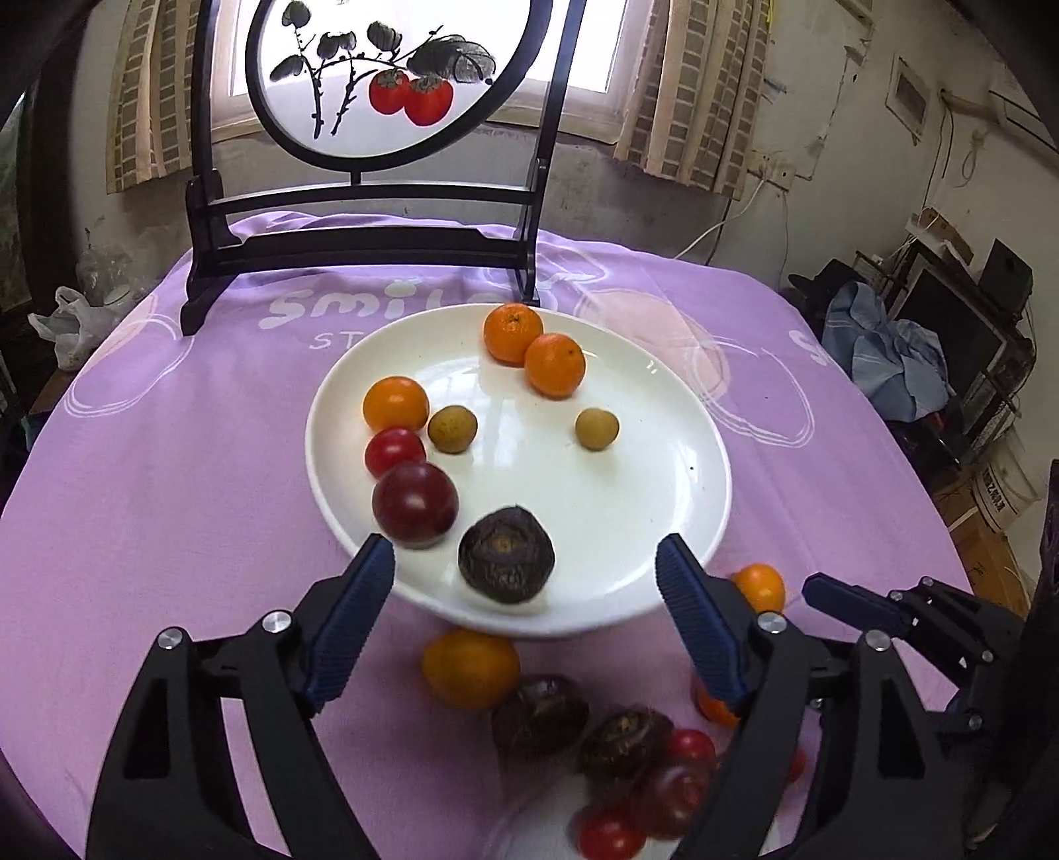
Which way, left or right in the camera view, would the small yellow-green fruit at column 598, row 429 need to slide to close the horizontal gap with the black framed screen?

left

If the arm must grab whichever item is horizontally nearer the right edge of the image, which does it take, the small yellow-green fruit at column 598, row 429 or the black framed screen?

the small yellow-green fruit

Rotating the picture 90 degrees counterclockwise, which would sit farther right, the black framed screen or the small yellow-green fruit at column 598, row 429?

the small yellow-green fruit

